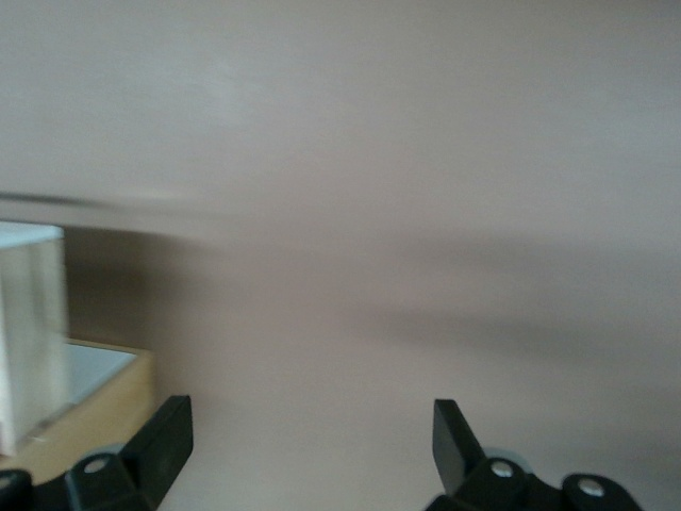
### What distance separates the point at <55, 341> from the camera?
Approximately 347 millimeters.

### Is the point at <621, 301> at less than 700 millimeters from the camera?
Yep.

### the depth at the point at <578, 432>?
Approximately 456 millimeters.

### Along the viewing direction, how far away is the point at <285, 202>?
Approximately 425 millimeters.

